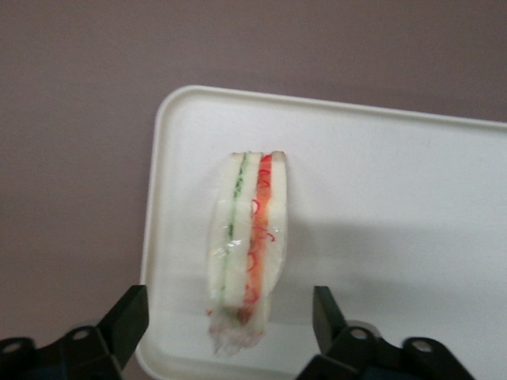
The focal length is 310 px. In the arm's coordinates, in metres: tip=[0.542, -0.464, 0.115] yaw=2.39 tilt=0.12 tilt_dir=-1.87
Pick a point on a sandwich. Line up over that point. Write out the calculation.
Sandwich: pixel (244, 253)
Where the gripper would land: (237, 279)
Error right in the picture ~ 0.003 m
Error up in the picture ~ 0.014 m
Picture right, in the arm's axes = (cos(yaw), sin(yaw)) = (cos(2.39), sin(2.39)) = (-0.731, 0.683)
Picture up, in the arm's axes = (-sin(yaw), cos(yaw)) = (-0.683, -0.731)
Move = error right * picture right + error up * picture up = 0.003 * (-0.731, 0.683) + 0.014 * (-0.683, -0.731) = (-0.012, -0.008) m
New position = tip + move = (0.542, -0.464) + (-0.012, -0.008) = (0.530, -0.472) m
Length of the move = sqrt((-0.012)**2 + (-0.008)**2) = 0.014 m
Lined up already (within 0.02 m)? 0.014 < 0.02, so yes
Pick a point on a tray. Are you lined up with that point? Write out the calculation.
Tray: pixel (396, 206)
Where the gripper would land: (237, 279)
Error right in the picture ~ 0.128 m
Error up in the picture ~ 0.035 m
Picture right, in the arm's axes = (cos(yaw), sin(yaw)) = (cos(2.39), sin(2.39)) = (-0.731, 0.683)
Picture up, in the arm's axes = (-sin(yaw), cos(yaw)) = (-0.683, -0.731)
Move = error right * picture right + error up * picture up = 0.128 * (-0.731, 0.683) + 0.035 * (-0.683, -0.731) = (-0.117, 0.062) m
New position = tip + move = (0.542, -0.464) + (-0.117, 0.062) = (0.425, -0.402) m
Length of the move = sqrt((-0.117)**2 + 0.062**2) = 0.132 m
Lined up (within 0.02 m)? 0.132 >= 0.02, so no
